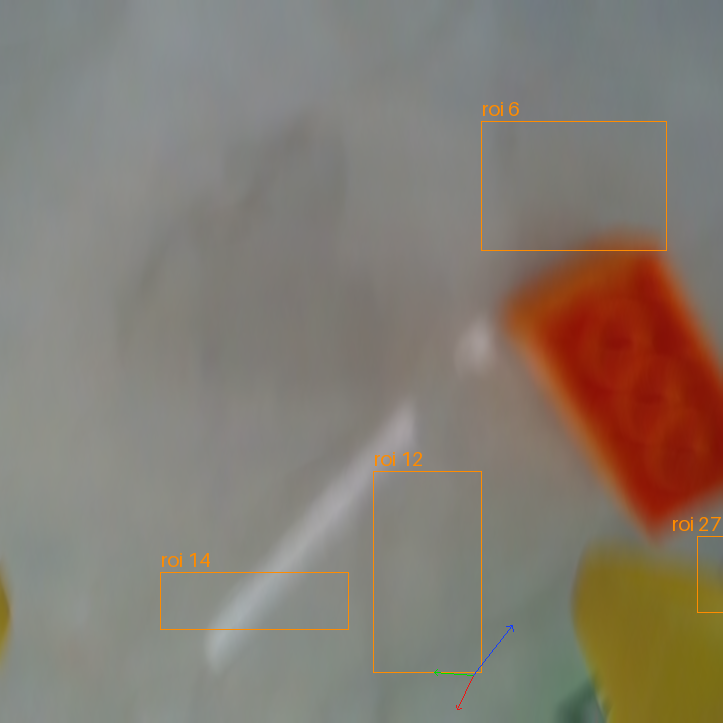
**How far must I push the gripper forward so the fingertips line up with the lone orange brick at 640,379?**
5 centimeters

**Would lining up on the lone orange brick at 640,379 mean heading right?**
Yes

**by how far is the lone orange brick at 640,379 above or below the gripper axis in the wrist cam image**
1 centimeter up

